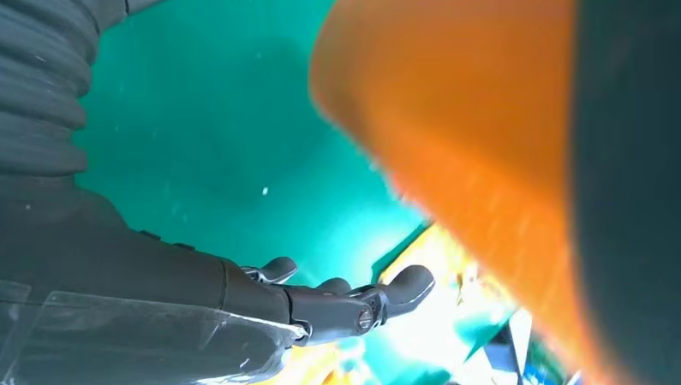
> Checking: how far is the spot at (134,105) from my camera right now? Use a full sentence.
The distance from the camera to the spot at (134,105) is 189 millimeters.
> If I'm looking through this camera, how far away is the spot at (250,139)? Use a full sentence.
The spot at (250,139) has a depth from the camera of 232 millimeters.
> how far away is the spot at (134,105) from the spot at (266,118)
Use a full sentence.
Measured in 3D, the distance from the spot at (266,118) to the spot at (134,105) is 74 millimeters.
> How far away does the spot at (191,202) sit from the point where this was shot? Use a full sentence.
From the lens, the spot at (191,202) is about 231 millimeters away.
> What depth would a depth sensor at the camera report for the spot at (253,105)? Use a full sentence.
Judging by eye, the spot at (253,105) is 223 millimeters from the camera.
